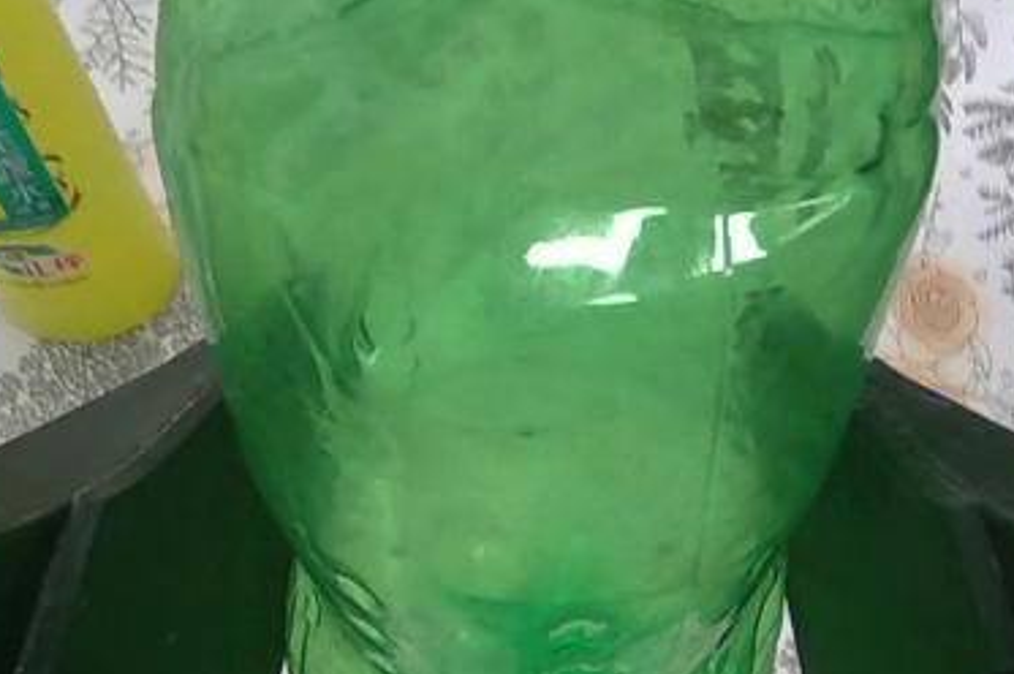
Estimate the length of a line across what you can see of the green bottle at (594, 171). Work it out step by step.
Physical size ≈ 5.7 cm
Edges: (164, 171), (931, 171)
Size in pixels = 931 − 164 = 767 px
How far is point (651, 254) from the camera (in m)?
0.067
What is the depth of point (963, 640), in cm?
7.3
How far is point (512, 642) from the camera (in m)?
0.084
